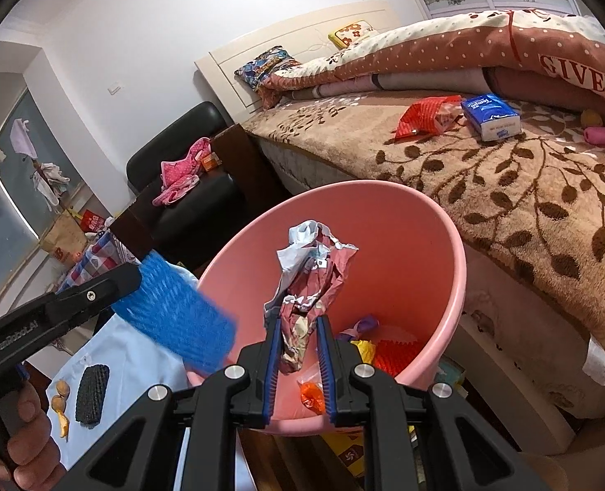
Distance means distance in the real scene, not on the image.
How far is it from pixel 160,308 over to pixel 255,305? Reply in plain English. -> That's roughly 5.2 inches.
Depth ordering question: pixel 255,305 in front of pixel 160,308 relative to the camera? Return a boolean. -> false
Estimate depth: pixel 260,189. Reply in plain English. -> I'd estimate 50.7 inches.
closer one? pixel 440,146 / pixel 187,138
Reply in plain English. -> Pixel 440,146 is closer to the camera.
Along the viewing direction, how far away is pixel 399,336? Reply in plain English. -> Looks like 12.4 inches.
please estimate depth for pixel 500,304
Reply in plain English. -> 7.7 inches from the camera.
